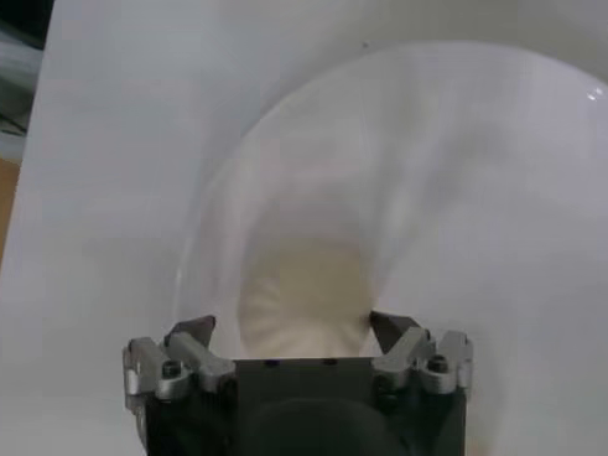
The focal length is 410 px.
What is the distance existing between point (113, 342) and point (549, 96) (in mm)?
305

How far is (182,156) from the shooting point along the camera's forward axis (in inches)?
10.15

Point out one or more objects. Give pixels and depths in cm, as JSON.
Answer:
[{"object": "baozi", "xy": [302, 298], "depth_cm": 24.8}]

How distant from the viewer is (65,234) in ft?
0.834

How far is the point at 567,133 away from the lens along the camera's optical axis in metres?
0.250

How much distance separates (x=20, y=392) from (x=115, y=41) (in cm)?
23.5

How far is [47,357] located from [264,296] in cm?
14.7

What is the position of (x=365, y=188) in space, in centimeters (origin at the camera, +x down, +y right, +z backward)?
(-2.4, 3.7, -25.2)

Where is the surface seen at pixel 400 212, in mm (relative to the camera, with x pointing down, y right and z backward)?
(-9, 59, -255)

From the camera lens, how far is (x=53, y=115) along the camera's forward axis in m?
0.256

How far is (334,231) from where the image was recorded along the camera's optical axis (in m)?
0.252

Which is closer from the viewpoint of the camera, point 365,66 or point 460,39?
point 365,66

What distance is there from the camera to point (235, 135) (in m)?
0.259

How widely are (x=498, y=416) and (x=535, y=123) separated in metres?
0.179

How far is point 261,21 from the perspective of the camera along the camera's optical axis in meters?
0.261

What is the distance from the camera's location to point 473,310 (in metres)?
0.256
